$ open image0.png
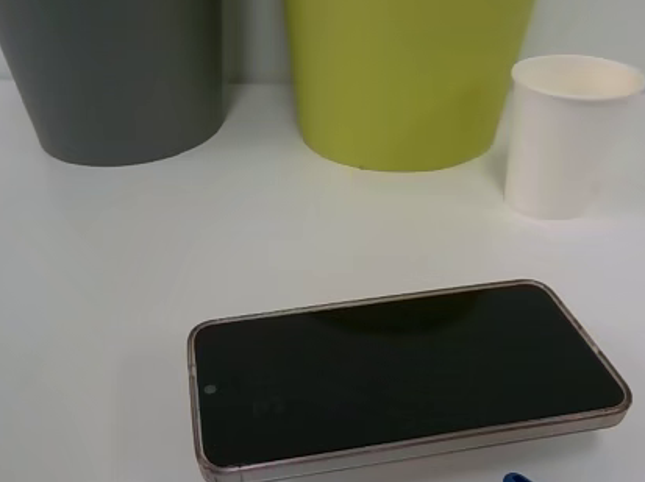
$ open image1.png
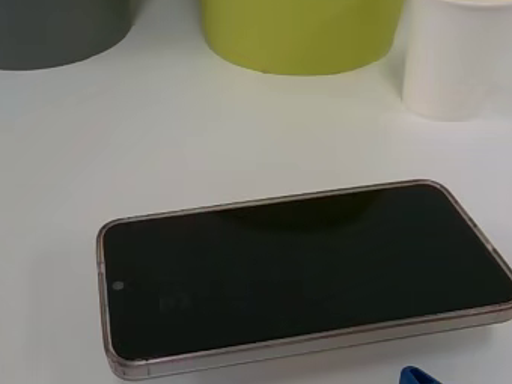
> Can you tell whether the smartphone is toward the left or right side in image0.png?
Right.
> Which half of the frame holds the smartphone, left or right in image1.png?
Left.
